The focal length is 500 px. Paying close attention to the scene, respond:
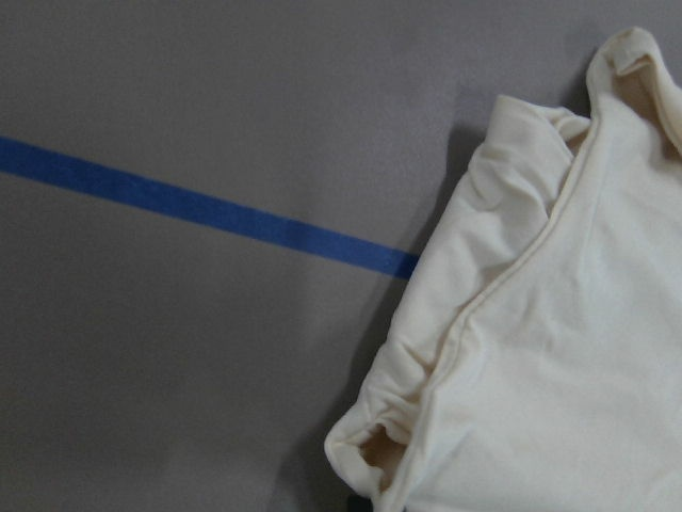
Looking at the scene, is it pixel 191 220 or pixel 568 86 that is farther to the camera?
pixel 568 86

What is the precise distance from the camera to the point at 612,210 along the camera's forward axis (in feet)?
0.69

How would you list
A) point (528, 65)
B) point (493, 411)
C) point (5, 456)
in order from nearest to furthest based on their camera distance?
1. point (5, 456)
2. point (493, 411)
3. point (528, 65)

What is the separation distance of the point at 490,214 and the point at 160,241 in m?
0.12

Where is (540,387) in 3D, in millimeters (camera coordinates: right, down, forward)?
(75, 48, 186)

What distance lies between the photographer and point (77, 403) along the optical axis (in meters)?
0.15

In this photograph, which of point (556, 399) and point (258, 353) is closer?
point (258, 353)

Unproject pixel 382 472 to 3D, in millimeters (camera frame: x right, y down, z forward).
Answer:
(14, 71, 166)

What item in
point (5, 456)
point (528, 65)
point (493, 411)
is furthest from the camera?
point (528, 65)

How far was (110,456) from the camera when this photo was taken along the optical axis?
0.15 meters

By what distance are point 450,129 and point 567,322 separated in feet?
0.29

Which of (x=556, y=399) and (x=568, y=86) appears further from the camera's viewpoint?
(x=568, y=86)

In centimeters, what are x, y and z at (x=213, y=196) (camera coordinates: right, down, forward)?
(-4.3, -2.1, 16.6)

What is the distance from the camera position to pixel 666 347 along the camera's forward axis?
0.690 feet

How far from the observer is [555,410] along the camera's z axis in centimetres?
18.7

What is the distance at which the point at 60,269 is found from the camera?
149 mm

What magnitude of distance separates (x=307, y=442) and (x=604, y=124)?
176mm

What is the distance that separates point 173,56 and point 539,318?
0.522ft

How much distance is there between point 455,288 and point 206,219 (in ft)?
0.29

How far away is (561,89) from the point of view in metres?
0.22

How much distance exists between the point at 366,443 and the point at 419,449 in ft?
0.07

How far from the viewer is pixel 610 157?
211mm

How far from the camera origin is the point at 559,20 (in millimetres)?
224
